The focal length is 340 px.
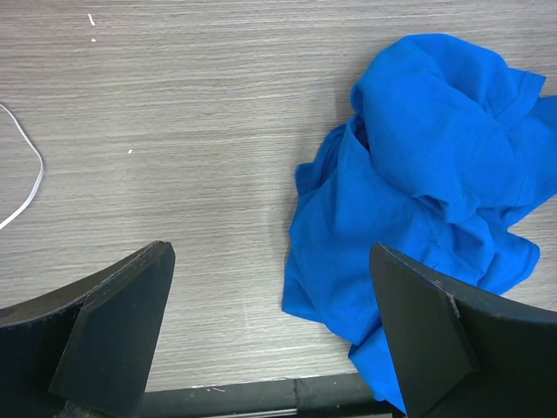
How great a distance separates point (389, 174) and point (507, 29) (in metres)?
0.234

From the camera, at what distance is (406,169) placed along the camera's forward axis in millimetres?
214

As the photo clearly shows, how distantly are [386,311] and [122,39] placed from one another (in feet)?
1.011

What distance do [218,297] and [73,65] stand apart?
0.784 feet

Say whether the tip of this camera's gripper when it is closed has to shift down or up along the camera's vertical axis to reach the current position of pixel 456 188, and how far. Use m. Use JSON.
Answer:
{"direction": "up", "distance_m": 0.032}

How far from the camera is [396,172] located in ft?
0.718

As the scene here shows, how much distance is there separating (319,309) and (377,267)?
0.136 metres

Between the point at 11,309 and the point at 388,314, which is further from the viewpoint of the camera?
the point at 388,314

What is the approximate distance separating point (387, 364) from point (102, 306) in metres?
0.242

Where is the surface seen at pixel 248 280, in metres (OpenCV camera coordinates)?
(-0.028, 0.063, 0.309)

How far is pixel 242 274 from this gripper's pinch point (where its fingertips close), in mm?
167

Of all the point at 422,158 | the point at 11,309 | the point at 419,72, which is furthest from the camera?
the point at 419,72

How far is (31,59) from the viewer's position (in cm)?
29.1

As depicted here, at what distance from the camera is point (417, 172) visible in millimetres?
210

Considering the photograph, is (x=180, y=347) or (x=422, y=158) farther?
(x=180, y=347)

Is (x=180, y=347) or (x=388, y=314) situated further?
(x=180, y=347)

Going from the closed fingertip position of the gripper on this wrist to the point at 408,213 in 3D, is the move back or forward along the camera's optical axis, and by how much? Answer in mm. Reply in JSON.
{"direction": "forward", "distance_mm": 75}

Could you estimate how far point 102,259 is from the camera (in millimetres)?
299

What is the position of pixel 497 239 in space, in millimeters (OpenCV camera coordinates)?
(163, 22, 253)

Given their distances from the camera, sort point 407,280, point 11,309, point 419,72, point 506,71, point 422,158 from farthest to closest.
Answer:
1. point 506,71
2. point 419,72
3. point 422,158
4. point 407,280
5. point 11,309

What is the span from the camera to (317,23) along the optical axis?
0.309 metres

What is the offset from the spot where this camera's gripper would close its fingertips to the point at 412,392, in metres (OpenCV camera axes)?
(0.045, 0.039, -0.043)

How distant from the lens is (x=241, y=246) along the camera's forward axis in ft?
1.011

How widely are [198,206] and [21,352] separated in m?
0.247

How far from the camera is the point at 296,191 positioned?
0.311 m

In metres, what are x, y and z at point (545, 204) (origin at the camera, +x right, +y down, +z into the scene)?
(0.260, -0.007, 0.330)

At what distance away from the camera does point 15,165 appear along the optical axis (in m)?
0.291
